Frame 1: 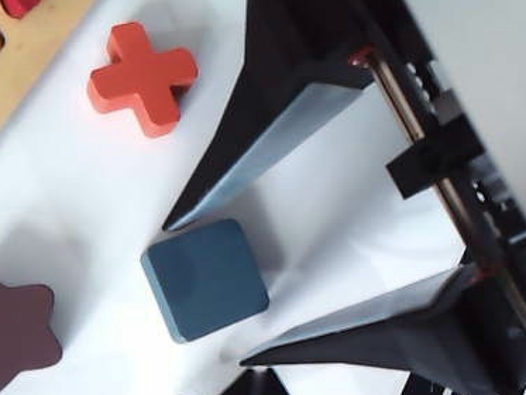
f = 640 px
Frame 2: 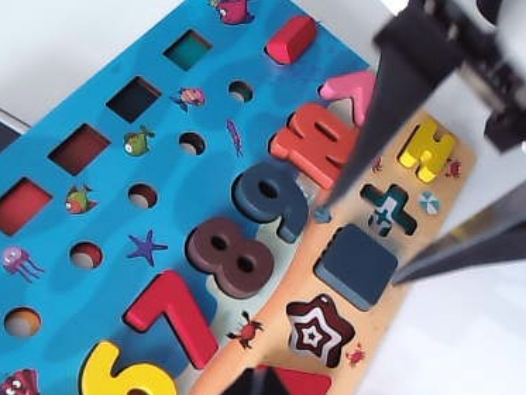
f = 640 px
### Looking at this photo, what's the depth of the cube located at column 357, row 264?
Around 32.8 cm.

